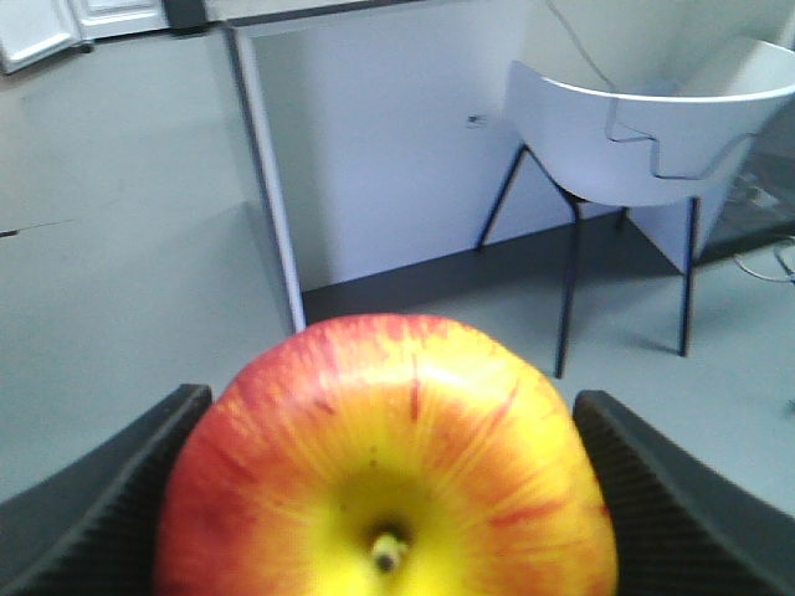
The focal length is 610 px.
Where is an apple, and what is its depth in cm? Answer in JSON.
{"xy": [390, 456], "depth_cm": 9.3}
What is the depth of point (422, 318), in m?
0.110
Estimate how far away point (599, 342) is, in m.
1.655
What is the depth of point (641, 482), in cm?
8.9
